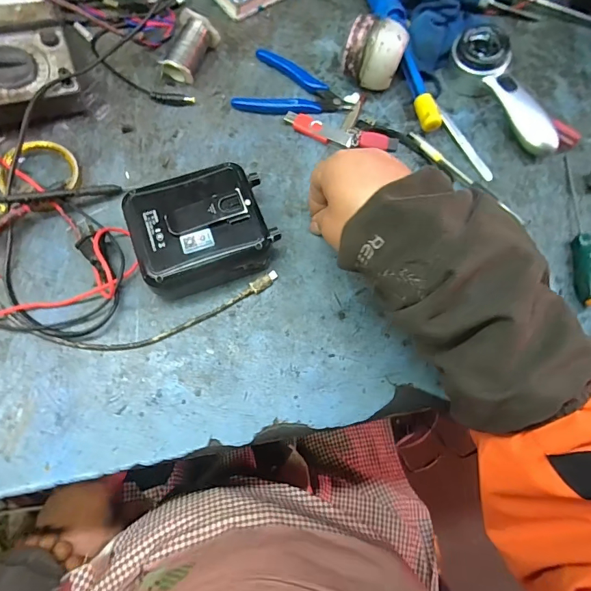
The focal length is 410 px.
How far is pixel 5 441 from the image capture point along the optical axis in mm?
317

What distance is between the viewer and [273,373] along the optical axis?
34.2 centimetres

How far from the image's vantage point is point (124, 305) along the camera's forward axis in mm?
356

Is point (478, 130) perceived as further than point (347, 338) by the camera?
Yes

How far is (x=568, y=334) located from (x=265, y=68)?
1.297 ft

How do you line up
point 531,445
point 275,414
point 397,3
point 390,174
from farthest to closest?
point 397,3 → point 275,414 → point 390,174 → point 531,445

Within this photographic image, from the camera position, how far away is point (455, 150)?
424 mm

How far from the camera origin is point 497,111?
0.44 metres

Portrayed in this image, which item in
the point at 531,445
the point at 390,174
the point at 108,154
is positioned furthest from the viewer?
the point at 108,154

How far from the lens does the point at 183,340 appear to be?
34.9 centimetres

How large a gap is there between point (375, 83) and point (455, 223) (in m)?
0.24

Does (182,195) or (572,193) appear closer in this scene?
(182,195)

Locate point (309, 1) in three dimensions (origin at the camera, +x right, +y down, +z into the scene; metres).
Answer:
(0.017, -0.356, 0.491)

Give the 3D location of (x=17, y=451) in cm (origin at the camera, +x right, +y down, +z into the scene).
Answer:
(-21.6, 12.1, 31.6)

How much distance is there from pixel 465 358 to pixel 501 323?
32 mm

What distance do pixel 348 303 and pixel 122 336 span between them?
19.9 centimetres

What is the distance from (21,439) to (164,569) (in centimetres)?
15.3

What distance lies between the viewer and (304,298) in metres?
0.37

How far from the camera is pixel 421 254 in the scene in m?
0.26

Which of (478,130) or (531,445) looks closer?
(531,445)

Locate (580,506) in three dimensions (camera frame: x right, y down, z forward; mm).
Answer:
(180, 134, 257)

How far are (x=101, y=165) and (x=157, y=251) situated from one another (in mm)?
147

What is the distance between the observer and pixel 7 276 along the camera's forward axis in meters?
0.36
